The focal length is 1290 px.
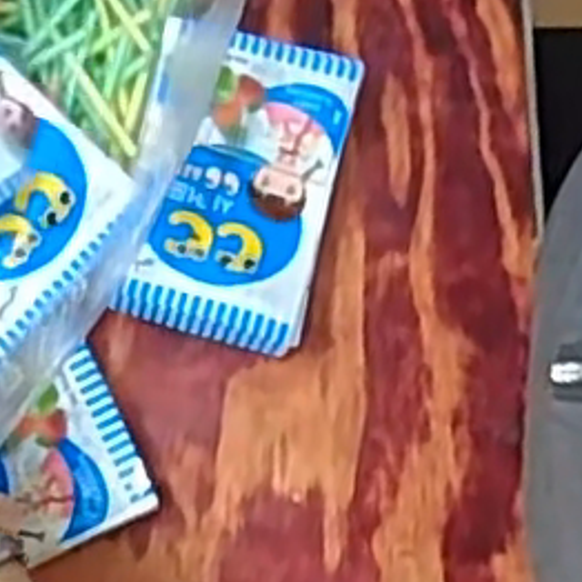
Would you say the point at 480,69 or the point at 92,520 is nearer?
the point at 92,520

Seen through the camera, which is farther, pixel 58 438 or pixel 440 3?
pixel 440 3

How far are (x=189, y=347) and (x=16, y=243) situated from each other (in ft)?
0.266

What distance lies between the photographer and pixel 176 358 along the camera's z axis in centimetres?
46.4

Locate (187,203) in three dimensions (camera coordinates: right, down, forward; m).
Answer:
(-0.035, -0.030, 0.443)

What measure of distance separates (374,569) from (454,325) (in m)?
0.089

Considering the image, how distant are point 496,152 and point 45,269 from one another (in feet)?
0.586

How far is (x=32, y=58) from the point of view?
448 millimetres

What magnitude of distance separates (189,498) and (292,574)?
0.141 ft

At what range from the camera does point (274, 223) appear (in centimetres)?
44.9

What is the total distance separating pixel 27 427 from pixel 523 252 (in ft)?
0.620

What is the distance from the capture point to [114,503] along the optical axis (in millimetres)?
432

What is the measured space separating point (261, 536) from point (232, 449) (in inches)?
1.22

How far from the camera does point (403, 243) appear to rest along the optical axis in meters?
0.475

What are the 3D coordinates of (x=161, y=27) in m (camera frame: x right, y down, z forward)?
(-0.046, -0.094, 0.455)

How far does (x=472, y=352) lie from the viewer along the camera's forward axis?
1.551ft

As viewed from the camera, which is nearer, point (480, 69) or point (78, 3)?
point (78, 3)

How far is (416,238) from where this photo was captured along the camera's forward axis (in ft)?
1.567

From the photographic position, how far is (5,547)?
0.334 meters

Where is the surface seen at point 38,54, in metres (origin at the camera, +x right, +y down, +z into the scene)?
(-0.089, -0.084, 0.447)

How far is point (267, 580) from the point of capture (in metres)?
0.454
